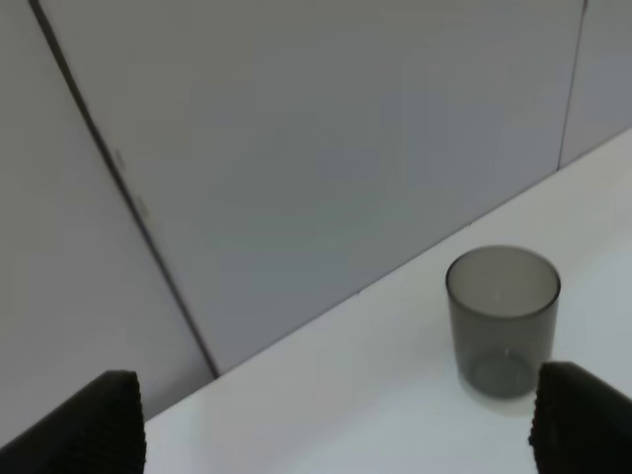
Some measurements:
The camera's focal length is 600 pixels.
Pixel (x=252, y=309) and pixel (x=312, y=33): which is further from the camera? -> Pixel (x=252, y=309).
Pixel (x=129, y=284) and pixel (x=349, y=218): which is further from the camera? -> Pixel (x=349, y=218).
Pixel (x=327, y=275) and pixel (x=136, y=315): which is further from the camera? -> Pixel (x=327, y=275).
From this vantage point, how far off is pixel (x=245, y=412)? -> Roughly 19.2 inches.
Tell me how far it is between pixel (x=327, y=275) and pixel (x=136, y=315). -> Roughly 6.9 inches.
